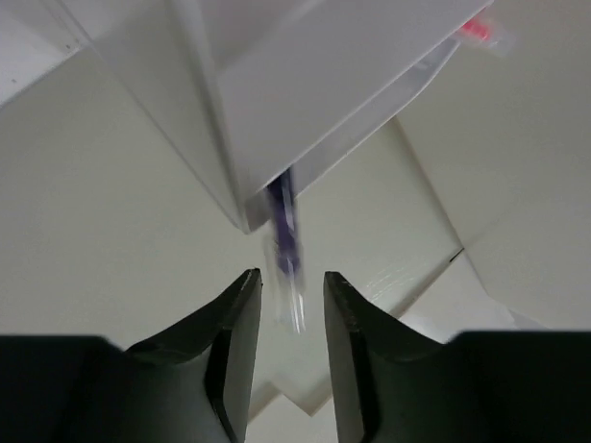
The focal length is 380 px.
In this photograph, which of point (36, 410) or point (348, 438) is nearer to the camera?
point (36, 410)

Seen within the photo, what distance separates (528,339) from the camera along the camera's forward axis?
3.4cm

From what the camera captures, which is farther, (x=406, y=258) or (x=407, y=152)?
(x=406, y=258)

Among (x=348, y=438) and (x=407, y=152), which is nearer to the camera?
(x=348, y=438)

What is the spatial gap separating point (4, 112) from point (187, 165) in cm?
17.7

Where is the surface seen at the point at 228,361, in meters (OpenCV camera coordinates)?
(-0.013, 0.028, 0.074)

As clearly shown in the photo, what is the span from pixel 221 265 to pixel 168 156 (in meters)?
0.139

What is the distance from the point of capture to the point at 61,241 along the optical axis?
0.397 m

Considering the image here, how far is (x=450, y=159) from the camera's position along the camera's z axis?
42.3cm

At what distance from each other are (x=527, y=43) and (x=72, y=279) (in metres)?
0.466

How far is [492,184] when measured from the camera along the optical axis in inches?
15.25

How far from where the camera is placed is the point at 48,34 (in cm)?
22.5

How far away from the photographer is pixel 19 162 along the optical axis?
370mm

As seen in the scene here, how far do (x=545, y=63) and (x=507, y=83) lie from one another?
0.118 ft

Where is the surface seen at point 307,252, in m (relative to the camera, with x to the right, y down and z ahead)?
(0.014, 0.038, 0.473)

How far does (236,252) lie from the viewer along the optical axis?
450mm

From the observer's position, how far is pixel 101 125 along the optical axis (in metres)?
0.382
